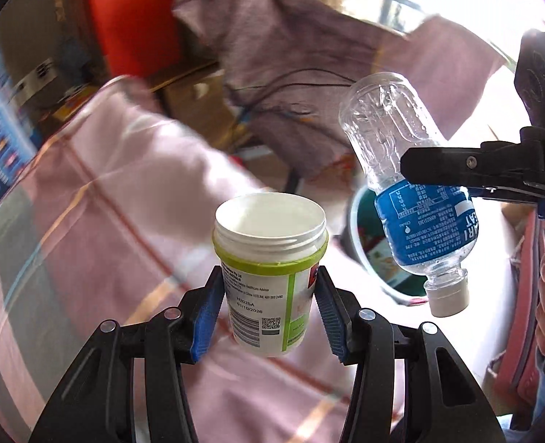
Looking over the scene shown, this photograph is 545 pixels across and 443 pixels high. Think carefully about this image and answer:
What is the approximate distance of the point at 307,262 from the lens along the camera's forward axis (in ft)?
0.299

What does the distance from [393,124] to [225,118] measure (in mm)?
627

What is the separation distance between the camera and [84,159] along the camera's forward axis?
0.829 feet

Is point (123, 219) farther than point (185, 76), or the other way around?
point (185, 76)

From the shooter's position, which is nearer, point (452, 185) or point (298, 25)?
point (452, 185)

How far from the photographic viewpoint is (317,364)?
0.171 meters

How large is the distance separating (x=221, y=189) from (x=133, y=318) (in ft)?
0.546

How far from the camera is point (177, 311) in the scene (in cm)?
7.5

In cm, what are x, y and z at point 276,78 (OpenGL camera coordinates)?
(1.0, 29.5, -39.4)

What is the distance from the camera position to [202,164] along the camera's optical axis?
0.228 m

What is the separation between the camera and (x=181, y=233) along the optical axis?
0.228 meters

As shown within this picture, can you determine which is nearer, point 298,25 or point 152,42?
point 152,42

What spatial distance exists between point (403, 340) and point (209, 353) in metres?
0.158

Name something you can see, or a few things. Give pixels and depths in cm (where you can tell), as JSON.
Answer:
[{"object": "green band", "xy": [271, 267]}, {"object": "pink plaid cloth", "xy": [103, 205], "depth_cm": 23.4}]

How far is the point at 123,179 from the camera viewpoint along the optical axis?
231 millimetres

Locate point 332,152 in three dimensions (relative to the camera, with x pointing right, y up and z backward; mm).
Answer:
(108, 123, -375)

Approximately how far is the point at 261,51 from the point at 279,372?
55.2cm

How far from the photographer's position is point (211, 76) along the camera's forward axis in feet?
1.575
